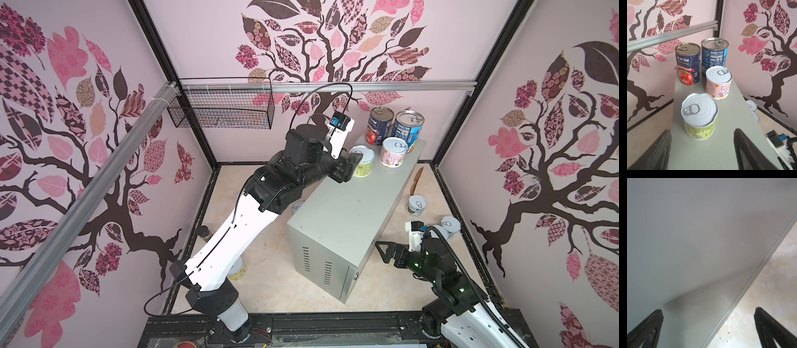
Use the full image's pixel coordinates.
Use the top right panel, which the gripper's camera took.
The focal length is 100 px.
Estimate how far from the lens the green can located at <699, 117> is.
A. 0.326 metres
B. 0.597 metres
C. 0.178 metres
C. 0.178 metres
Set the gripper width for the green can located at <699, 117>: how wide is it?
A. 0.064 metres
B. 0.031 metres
A. 0.064 metres
